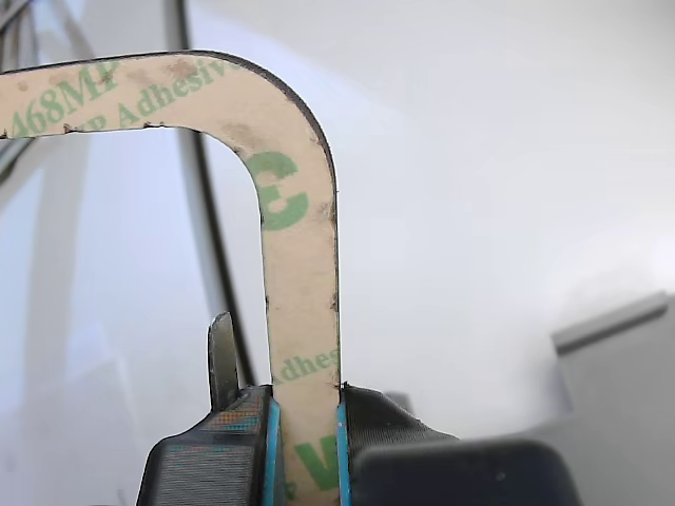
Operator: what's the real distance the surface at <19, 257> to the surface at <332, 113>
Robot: 290 mm
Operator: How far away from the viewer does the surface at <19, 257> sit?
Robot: 535 mm
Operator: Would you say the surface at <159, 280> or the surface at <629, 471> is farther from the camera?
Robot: the surface at <159, 280>
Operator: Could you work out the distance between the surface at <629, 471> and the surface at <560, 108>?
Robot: 204 mm
